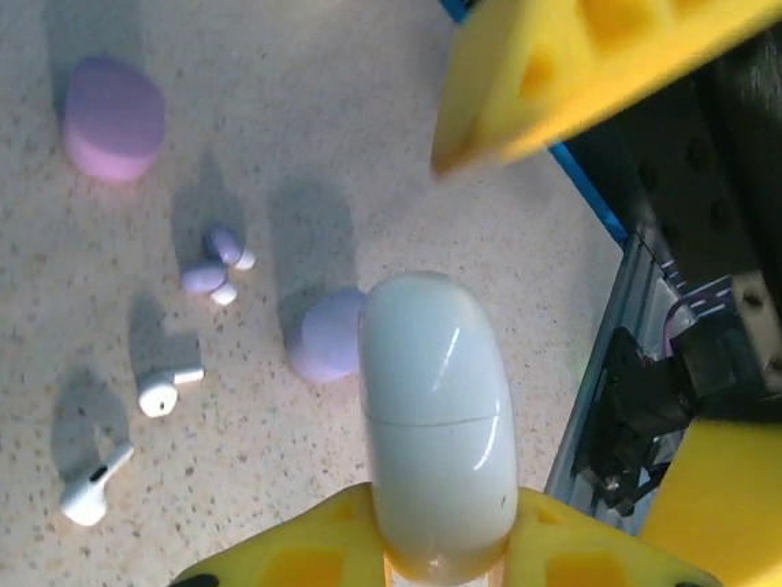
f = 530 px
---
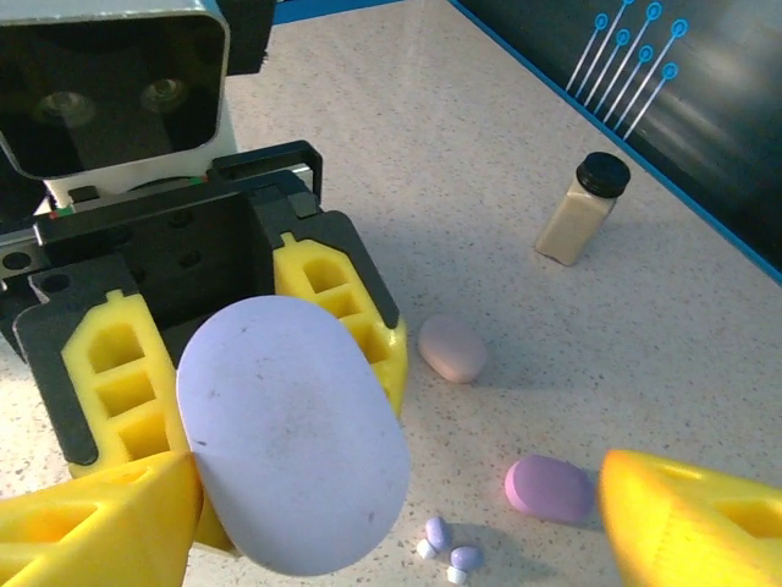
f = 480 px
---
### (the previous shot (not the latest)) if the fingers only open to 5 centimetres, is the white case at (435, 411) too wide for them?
No

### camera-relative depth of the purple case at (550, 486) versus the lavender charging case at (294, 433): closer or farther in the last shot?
Farther

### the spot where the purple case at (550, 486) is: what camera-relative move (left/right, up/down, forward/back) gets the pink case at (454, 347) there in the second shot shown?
Right: 6.1 centimetres / down: 9.1 centimetres / back: 5.1 centimetres

